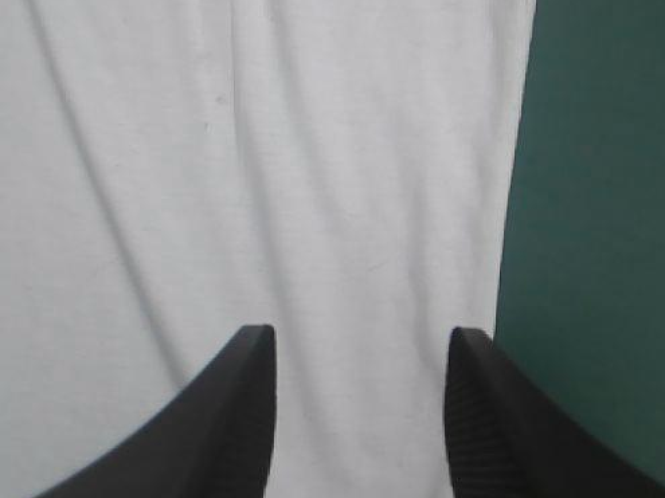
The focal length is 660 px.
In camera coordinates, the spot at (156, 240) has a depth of 12.4 inches.
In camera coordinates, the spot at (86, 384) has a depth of 12.2 inches.
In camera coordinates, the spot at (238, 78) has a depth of 12.6 inches.
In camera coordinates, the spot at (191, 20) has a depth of 13.1 inches.
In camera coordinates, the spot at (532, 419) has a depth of 3.5 inches.
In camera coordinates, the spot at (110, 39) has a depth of 13.5 inches.
